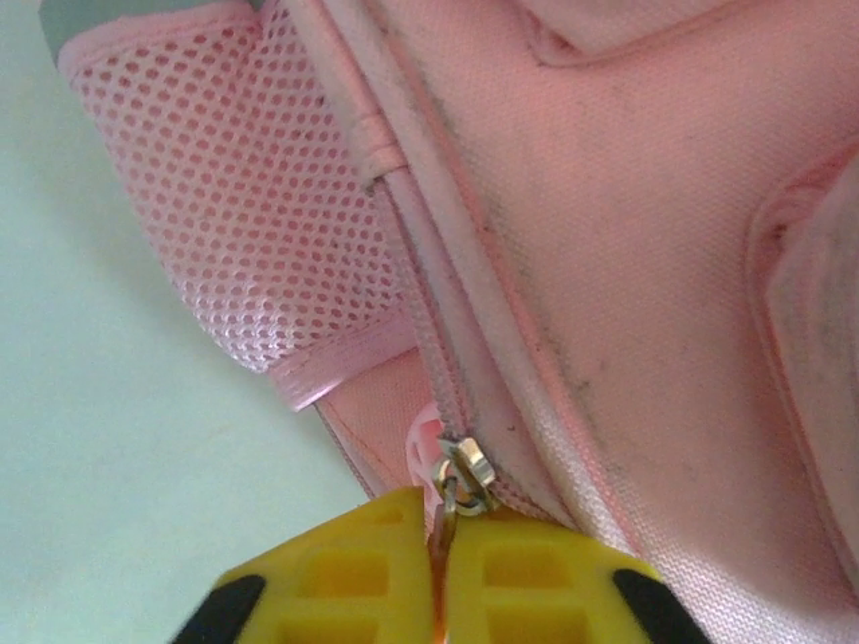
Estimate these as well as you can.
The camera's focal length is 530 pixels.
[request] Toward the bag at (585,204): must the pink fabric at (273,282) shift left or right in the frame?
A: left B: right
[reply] B
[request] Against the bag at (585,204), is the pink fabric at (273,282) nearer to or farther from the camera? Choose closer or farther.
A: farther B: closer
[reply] A
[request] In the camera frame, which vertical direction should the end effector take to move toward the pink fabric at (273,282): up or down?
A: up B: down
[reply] A
